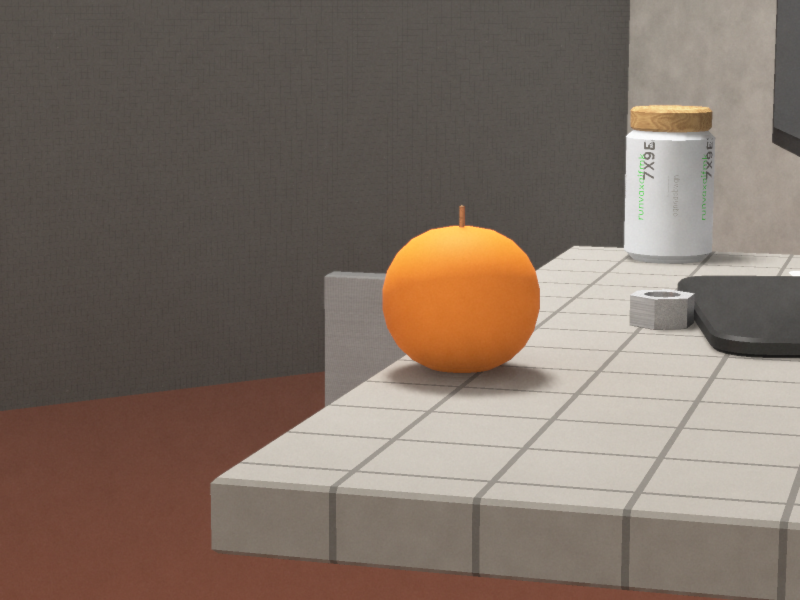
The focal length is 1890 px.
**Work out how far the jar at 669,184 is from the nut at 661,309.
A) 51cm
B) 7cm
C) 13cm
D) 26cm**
D

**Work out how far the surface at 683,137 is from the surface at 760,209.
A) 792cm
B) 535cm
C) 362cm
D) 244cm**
C

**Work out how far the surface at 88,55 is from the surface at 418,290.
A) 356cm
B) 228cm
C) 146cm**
A

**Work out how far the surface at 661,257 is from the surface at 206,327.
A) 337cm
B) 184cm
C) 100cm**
A

